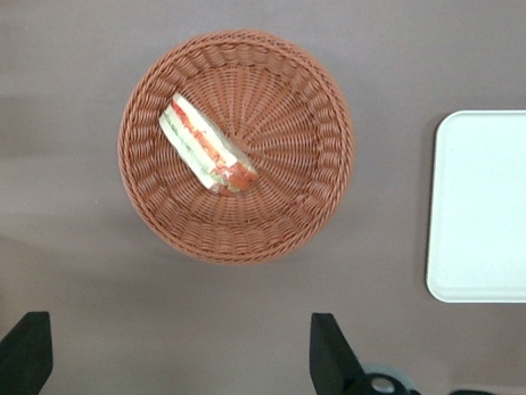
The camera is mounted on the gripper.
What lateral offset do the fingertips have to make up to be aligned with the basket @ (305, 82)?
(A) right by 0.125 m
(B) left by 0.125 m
A

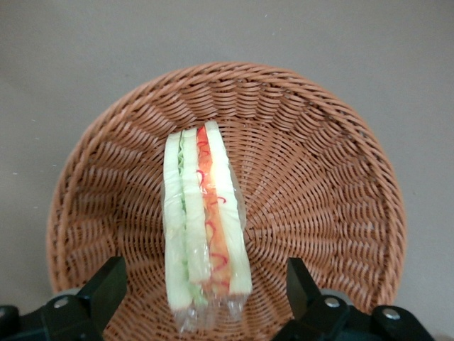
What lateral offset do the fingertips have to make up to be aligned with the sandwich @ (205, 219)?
left by 0.003 m

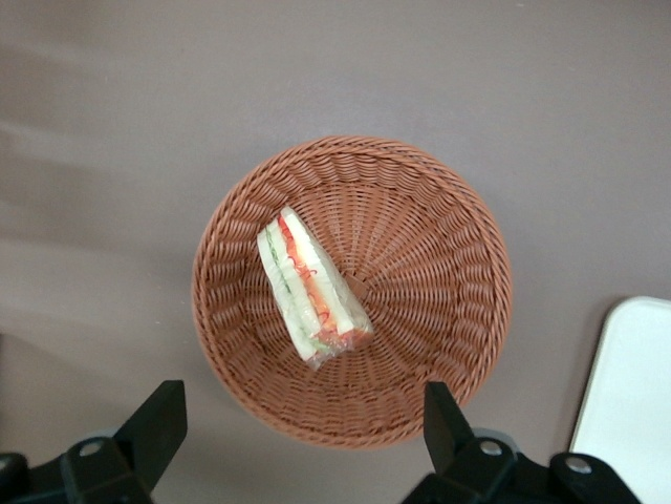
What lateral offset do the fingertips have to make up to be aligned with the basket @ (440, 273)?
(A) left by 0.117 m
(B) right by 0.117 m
B

